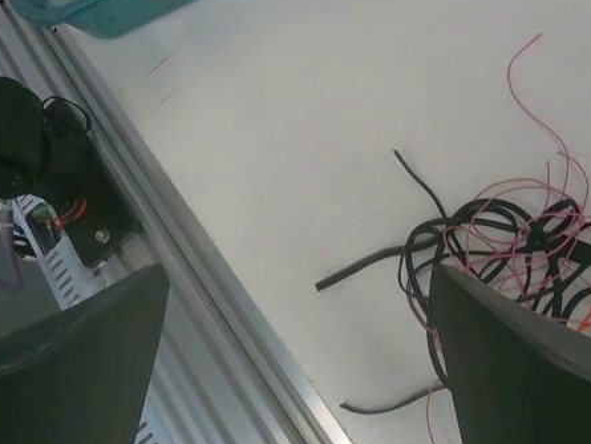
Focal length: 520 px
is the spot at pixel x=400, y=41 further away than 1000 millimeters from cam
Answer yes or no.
no

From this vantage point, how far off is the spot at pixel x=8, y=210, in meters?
approx. 0.571 meters

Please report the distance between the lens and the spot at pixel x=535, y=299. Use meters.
approx. 0.365 meters

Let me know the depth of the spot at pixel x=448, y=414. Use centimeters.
approx. 37.1 centimeters

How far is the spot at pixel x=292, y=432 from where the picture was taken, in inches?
approx. 16.0 inches

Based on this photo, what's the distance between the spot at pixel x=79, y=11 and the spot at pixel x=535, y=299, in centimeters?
approx. 47.2 centimeters

